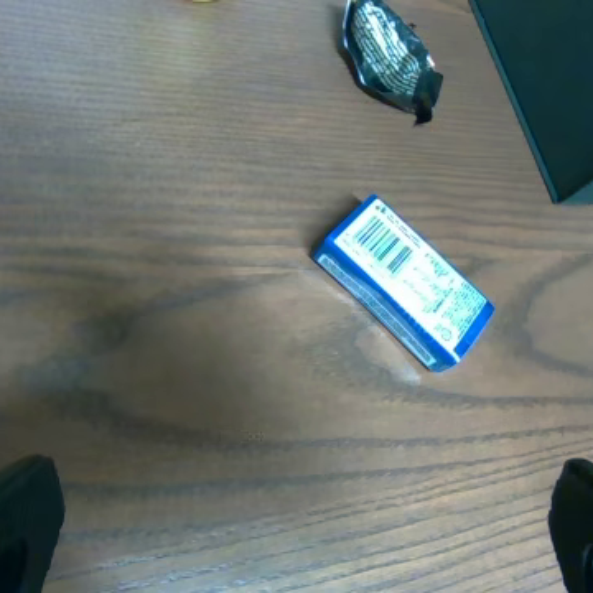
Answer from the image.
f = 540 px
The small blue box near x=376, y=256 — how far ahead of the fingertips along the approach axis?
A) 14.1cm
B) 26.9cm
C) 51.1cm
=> A) 14.1cm
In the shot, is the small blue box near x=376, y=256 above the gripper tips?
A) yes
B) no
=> A) yes
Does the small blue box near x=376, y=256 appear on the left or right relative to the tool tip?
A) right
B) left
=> A) right
